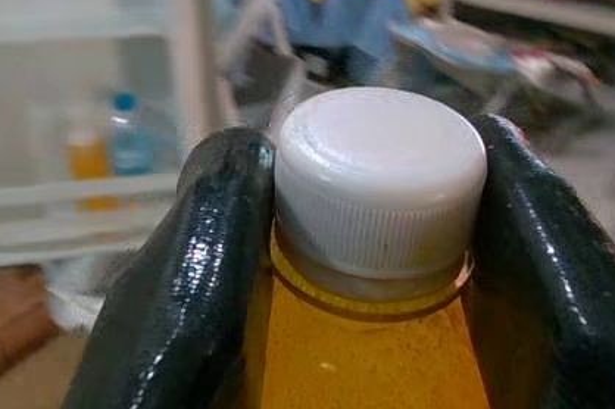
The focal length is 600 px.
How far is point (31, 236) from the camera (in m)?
0.85
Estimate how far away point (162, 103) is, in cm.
88.0
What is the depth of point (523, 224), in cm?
6.7
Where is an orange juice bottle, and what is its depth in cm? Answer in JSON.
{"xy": [371, 387], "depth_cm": 8.3}
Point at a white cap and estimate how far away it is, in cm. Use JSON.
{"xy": [381, 169], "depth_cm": 7.2}
